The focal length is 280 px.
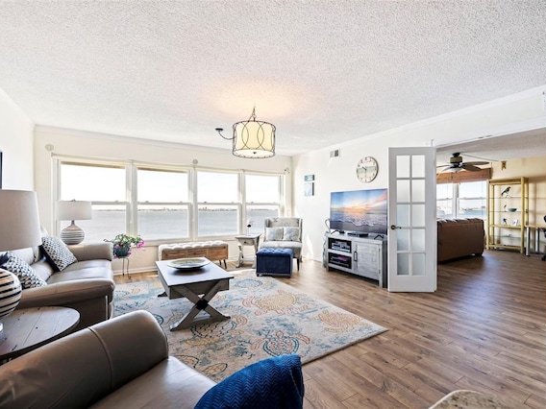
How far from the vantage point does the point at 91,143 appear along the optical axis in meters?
4.76

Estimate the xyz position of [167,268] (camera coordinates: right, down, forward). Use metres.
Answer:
(-1.18, 0.71, 3.19)

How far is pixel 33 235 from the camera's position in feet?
4.99

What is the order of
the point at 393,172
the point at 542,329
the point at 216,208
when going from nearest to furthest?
the point at 542,329
the point at 393,172
the point at 216,208

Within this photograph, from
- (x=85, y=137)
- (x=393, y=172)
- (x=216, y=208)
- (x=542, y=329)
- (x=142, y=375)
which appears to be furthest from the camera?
(x=216, y=208)

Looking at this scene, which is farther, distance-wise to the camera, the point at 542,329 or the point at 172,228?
the point at 172,228

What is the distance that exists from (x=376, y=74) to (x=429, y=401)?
2.56 meters

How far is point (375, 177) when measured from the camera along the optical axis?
4.73 metres

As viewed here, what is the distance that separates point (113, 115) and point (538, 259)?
8.45 metres

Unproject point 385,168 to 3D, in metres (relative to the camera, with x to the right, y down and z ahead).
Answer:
(1.82, -0.58, 4.56)

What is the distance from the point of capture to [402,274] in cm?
389

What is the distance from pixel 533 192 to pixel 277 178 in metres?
6.51

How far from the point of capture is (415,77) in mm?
2688

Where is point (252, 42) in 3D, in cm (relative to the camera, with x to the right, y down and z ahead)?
(-15, -121, 212)

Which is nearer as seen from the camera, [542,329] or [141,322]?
[141,322]

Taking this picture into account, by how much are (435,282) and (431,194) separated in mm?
1205

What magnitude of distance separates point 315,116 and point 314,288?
2.37 m

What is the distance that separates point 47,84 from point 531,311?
5620 mm

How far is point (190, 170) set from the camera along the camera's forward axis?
5.67 meters

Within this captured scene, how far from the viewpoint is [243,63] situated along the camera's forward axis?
7.96 feet

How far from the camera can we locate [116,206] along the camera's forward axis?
16.5 ft

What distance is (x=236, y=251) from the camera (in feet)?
20.0

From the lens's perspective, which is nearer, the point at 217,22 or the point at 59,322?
the point at 59,322
